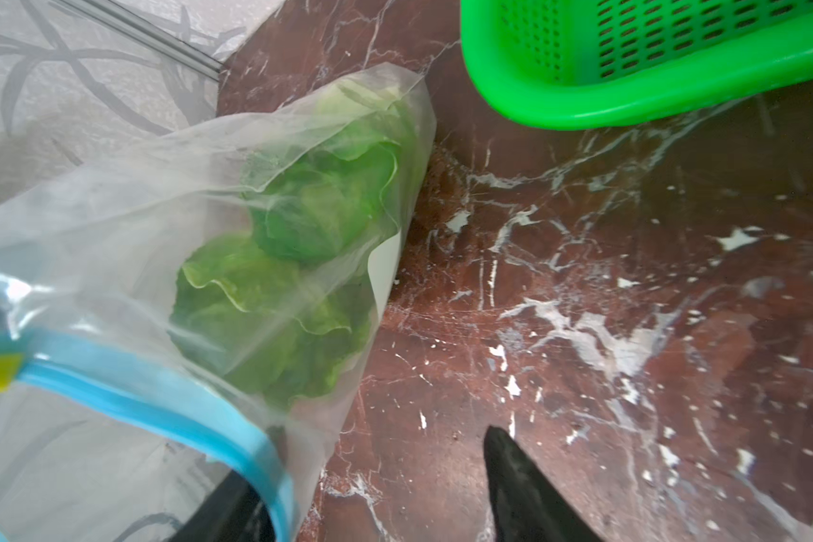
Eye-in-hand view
1. How do I get my jaws over to the green basket located at x=589, y=49? Need all three directions. In millimeters, please. A rough figure will do. Don't use digits.
right: one hundred thirty-four millimetres / up: one hundred nine millimetres / forward: one hundred eighty-three millimetres
